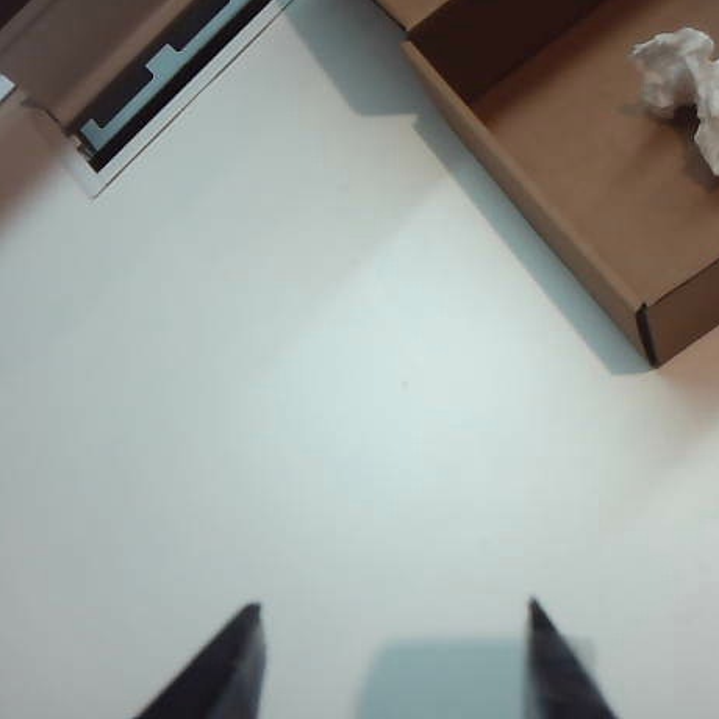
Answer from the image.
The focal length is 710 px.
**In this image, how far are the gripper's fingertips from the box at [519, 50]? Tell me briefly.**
Something like 34.2 cm.

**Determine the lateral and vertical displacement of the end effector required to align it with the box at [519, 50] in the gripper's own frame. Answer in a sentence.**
You'd move 3.6 cm to the right and 3.4 cm up.

